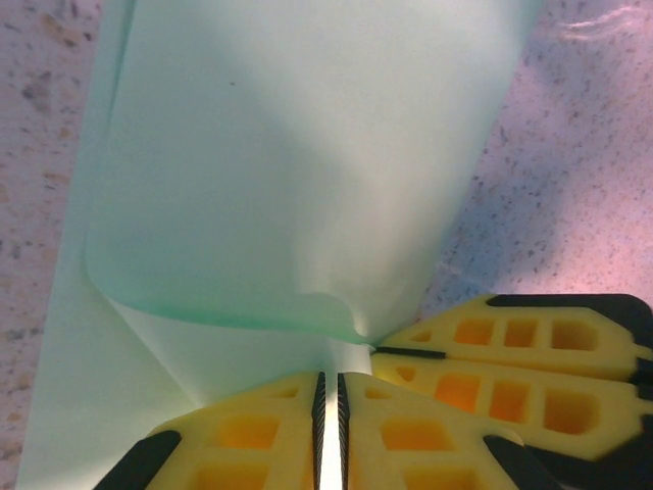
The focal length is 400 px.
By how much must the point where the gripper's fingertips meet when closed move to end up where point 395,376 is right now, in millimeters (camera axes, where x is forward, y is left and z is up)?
(14, -17, -1)

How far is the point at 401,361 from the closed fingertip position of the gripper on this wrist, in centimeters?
2.5

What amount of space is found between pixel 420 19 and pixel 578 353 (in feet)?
0.282

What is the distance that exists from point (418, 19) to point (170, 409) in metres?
0.104

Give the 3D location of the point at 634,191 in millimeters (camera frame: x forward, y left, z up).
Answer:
(208, -163, 28)

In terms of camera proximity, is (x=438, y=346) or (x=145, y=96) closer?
(x=145, y=96)

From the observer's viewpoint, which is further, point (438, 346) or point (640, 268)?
point (640, 268)

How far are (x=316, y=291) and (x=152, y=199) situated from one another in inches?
1.79

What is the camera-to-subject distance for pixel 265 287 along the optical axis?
0.090 m

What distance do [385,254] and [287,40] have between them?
59 mm

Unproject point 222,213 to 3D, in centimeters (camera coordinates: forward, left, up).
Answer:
(7.8, 2.0, 0.6)

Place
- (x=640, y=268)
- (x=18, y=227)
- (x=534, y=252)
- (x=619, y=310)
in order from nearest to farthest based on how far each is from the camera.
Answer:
(x=18, y=227)
(x=619, y=310)
(x=534, y=252)
(x=640, y=268)

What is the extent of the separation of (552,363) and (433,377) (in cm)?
2.8

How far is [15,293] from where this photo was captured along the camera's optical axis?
0.062m

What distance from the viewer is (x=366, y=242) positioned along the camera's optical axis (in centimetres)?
10.4

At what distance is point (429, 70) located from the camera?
0.320ft

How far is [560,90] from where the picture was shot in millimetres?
135

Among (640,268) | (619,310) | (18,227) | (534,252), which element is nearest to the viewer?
(18,227)

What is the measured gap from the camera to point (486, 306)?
0.116 m

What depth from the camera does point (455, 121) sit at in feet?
0.358

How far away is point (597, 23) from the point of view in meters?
0.135

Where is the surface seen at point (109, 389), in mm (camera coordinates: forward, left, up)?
(76, 42, -28)

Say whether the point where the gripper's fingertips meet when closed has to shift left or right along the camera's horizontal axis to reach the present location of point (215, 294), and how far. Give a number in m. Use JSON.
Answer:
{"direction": "left", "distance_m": 0.025}

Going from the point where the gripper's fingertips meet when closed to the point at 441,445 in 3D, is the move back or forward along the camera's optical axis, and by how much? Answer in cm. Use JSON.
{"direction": "back", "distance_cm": 2.8}

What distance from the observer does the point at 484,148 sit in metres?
0.121

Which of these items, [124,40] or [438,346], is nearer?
[124,40]
